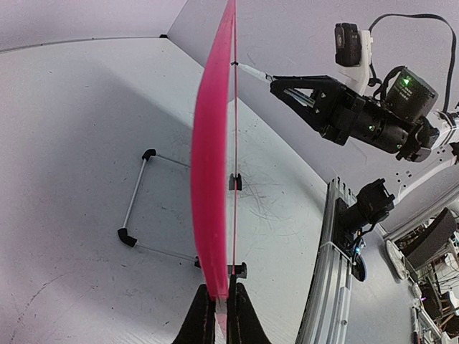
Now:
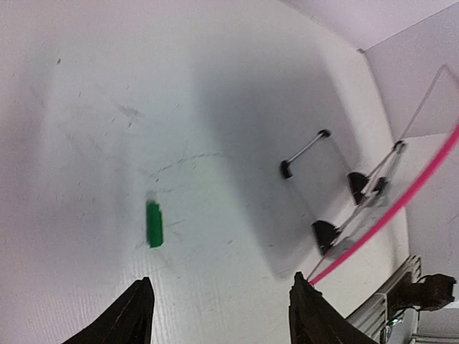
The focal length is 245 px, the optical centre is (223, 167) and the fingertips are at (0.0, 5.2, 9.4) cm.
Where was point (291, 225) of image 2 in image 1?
[174, 284]
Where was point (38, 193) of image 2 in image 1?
out of view
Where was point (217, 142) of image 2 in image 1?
[38, 270]
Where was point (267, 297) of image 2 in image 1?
out of view
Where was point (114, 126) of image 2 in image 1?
out of view
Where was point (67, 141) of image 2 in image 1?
out of view
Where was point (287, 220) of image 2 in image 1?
[166, 283]
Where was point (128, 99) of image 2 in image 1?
out of view
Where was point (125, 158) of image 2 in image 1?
out of view
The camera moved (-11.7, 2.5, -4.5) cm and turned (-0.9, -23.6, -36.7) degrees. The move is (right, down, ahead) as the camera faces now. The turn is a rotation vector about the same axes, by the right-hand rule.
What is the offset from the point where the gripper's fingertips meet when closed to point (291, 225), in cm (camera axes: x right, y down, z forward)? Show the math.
Match in image 1: (174, 284)
Lens distortion: too large to triangulate
Estimated depth: about 32.4 cm
Right of the camera: about 9.5 cm
Down from the camera: about 8.0 cm
Offset = (right, down, depth) - fingertips = (9.5, 8.0, 32.4) - (0.0, 5.2, 9.4) = (9.5, 2.8, 23.0) cm
Between the fingers? no
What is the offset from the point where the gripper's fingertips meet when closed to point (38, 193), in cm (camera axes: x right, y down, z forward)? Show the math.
Match in image 1: out of view, so can't triangulate
Estimated depth: about 17.6 cm
Right of the camera: about -16.7 cm
Down from the camera: about 2.3 cm
Offset = (right, down, depth) - fingertips = (-16.7, 2.3, 17.6) - (0.0, 5.2, 9.4) = (-16.7, -2.9, 8.2) cm
Between the fingers? no
